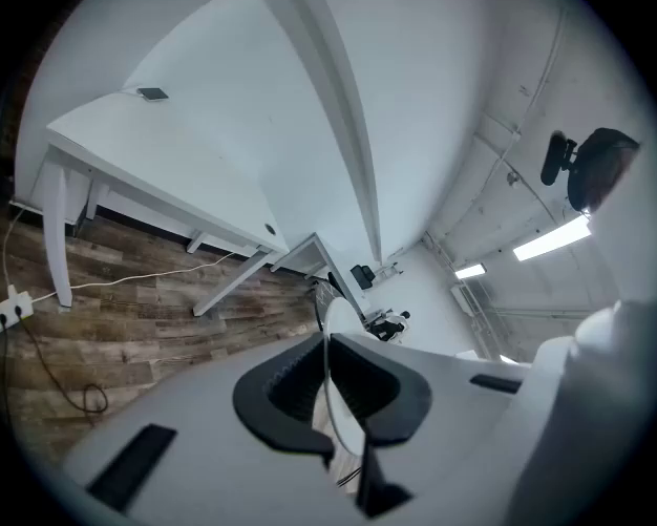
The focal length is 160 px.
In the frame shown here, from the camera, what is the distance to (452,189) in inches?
90.47

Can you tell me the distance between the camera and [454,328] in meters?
3.84

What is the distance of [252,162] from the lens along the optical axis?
0.76 m

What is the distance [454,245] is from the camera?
3.44 metres

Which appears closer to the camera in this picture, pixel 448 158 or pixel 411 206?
pixel 448 158

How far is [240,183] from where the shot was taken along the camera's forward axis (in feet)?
2.01

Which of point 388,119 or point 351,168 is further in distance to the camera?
point 351,168

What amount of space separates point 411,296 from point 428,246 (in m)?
1.67

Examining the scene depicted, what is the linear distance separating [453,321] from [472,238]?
264.5cm

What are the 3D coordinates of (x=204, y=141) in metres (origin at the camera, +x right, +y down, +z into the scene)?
(-0.595, -0.577, 0.518)

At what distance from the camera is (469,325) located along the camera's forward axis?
3690 millimetres

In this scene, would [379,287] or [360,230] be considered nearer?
[360,230]

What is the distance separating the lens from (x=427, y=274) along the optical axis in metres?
4.52

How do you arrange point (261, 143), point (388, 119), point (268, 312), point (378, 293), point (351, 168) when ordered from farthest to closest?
point (378, 293) → point (268, 312) → point (351, 168) → point (388, 119) → point (261, 143)

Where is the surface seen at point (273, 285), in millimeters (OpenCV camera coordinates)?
(-629, 255, 1756)

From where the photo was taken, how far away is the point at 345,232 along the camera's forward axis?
6.904 ft

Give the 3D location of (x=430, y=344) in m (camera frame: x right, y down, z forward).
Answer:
(3.001, 2.434, 3.947)

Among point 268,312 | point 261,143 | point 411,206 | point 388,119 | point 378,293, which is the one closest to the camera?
point 261,143

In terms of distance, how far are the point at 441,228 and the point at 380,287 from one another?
8.096 ft

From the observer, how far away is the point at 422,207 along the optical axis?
7.870ft

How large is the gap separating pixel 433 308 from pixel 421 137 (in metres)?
4.68

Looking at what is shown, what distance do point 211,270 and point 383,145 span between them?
159.1 centimetres

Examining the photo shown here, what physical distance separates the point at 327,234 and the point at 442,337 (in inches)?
183.65
